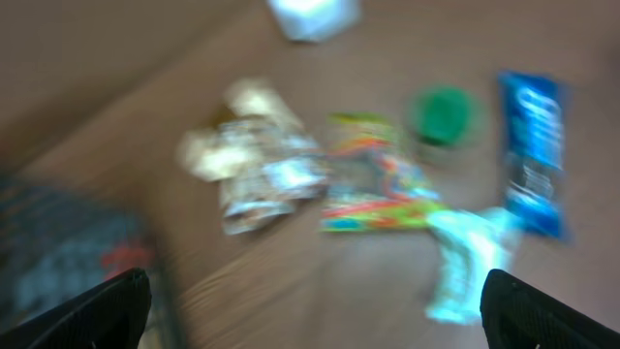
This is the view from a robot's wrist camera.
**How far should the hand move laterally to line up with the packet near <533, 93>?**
25.7 cm right

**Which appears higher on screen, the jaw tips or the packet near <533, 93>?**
the packet near <533, 93>

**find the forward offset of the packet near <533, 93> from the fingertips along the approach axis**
29.5 cm

